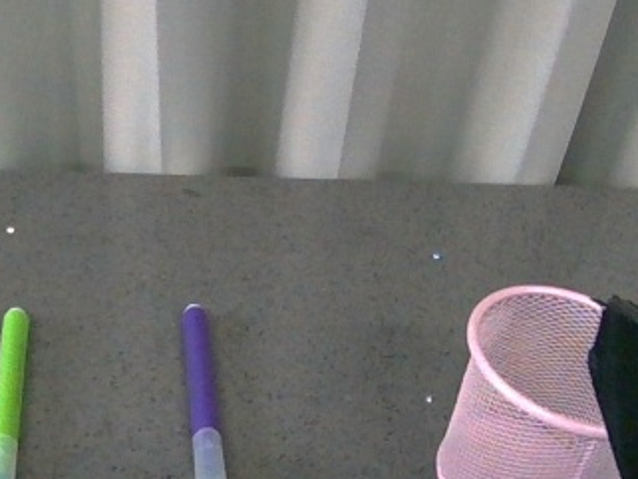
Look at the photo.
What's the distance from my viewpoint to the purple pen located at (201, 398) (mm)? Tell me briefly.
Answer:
It's roughly 446 mm from the lens.
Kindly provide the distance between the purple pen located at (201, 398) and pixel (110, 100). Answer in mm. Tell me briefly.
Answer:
Estimated: 276 mm.
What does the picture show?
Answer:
A green marker, a purple marker and a pink mesh holder sit on a speckled dark grey surface in front of a pale pleated backdrop, with a black object at the right edge.
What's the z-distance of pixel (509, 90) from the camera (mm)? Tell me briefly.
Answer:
I'd say 655 mm.
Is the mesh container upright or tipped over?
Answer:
Upright
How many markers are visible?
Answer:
Two markers
